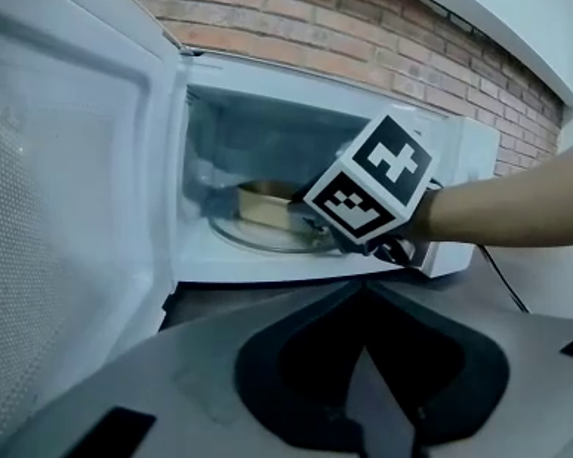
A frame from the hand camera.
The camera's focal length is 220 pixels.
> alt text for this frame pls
A hand with a marker cube attached reaches into an open white microwave holding a tan container.
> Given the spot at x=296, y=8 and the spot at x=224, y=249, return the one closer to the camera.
the spot at x=224, y=249
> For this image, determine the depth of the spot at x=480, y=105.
47 cm
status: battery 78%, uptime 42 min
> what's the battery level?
The battery is at 78%.
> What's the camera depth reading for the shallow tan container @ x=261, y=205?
33 cm
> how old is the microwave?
can't tell from the photo
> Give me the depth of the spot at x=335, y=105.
20 cm
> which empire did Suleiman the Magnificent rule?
the Ottoman Empire
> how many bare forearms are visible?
One forearm is visible.
